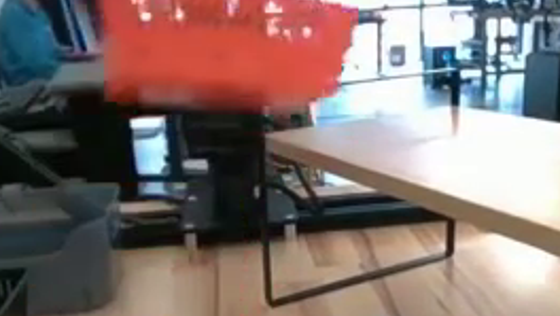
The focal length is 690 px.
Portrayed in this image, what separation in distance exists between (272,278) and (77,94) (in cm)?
53.4

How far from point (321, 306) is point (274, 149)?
0.14m

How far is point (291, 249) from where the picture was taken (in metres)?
0.71

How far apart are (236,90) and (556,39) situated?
4065 millimetres

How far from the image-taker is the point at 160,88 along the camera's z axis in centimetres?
41.2

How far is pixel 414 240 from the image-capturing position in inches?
27.92

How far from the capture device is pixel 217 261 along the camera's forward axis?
0.69 metres

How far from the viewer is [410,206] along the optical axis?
0.77 m

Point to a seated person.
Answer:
(32, 24)

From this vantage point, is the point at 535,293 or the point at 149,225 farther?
the point at 149,225

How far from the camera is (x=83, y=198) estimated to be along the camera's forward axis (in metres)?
0.68

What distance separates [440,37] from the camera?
13.277 ft

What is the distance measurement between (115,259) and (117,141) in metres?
0.45

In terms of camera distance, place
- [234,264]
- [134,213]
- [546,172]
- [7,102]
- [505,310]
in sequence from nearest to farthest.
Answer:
[546,172] → [505,310] → [234,264] → [134,213] → [7,102]

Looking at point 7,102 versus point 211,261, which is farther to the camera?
point 7,102

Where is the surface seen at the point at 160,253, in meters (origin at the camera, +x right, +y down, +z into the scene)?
(-0.125, 0.101, 0.717)

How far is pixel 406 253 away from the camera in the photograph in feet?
2.22

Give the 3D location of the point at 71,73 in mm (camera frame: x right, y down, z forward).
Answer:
(-340, -136, 1151)
